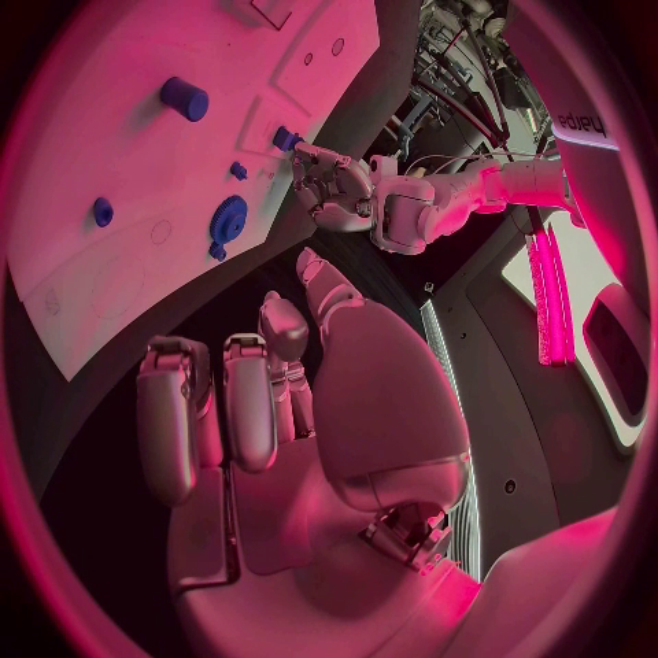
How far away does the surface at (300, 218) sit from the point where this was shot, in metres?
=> That's 0.51 m.
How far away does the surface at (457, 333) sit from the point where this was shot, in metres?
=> That's 1.71 m.
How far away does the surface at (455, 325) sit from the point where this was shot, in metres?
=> That's 1.79 m.
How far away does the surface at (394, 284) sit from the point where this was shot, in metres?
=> That's 2.48 m.
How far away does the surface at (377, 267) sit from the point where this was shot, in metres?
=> That's 2.35 m.
